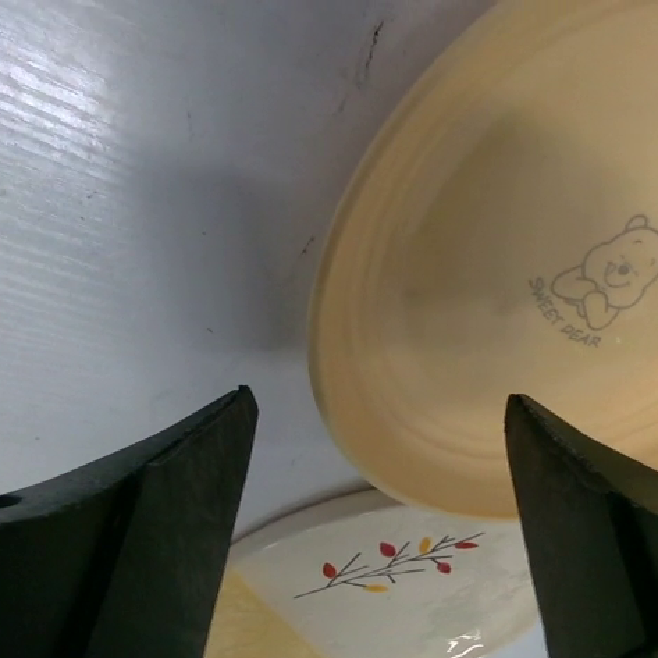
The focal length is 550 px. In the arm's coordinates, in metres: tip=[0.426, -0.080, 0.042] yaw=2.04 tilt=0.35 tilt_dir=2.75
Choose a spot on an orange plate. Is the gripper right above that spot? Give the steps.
Orange plate: at (611, 209)
Where the gripper would land: (362, 353)
Offset right in the image ≈ 0.079 m
Offset up in the image ≈ 0.036 m
Image right, in the arm's axes = (cos(yaw), sin(yaw)) = (cos(2.04), sin(2.04)) = (-0.452, 0.892)
Image up, in the arm's axes = (-sin(yaw), cos(yaw)) = (-0.892, -0.452)
Move = offset right × image right + offset up × image up = 0.079 × (-0.452, 0.892) + 0.036 × (-0.892, -0.452) = (-0.068, 0.054) m
New position = tip + move = (0.426, -0.080) + (-0.068, 0.054) = (0.358, -0.026) m
Length of the move = √((-0.068)² + 0.054²) = 0.087 m
Lined up (within 0.02 m)? 0.087 ≥ 0.02, so no
